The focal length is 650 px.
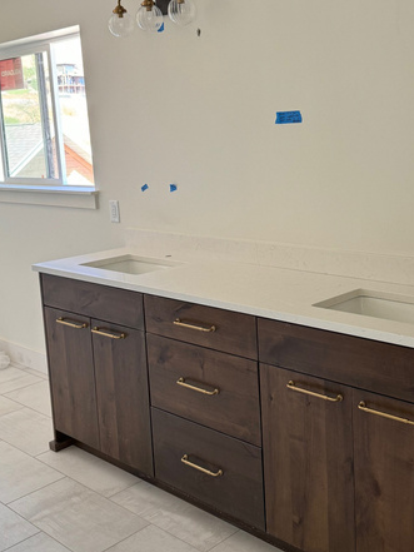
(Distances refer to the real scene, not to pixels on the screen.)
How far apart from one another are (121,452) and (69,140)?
2.01 metres

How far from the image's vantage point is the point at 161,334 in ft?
8.36

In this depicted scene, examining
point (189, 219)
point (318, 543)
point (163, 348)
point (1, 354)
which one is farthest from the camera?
point (1, 354)

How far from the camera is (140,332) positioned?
2.65 m

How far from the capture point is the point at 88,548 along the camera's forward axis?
8.17 feet

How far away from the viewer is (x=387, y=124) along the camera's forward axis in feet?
7.63

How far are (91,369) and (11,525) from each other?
675mm

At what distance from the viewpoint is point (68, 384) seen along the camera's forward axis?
3.13 metres

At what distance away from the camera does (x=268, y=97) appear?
2.70 metres

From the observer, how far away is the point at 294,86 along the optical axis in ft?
8.49

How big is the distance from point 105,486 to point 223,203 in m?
1.34

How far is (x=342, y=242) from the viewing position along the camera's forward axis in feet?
8.42

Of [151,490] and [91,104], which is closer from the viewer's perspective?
[151,490]

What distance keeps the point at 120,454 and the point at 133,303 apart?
722mm

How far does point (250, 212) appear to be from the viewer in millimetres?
2892

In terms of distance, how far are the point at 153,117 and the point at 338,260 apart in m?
1.27

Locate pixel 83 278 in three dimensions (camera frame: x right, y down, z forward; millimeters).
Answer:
(-530, 8, 2868)

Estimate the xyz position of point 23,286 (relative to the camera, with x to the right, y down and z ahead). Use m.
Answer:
(-1.22, 0.06, 4.47)

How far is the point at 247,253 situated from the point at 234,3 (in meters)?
1.08

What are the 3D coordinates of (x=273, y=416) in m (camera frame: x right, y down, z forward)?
(0.22, 0.46, 2.19)

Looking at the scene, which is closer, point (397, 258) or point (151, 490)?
point (397, 258)

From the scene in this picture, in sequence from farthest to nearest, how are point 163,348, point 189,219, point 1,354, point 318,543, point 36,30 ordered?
point 1,354, point 36,30, point 189,219, point 163,348, point 318,543
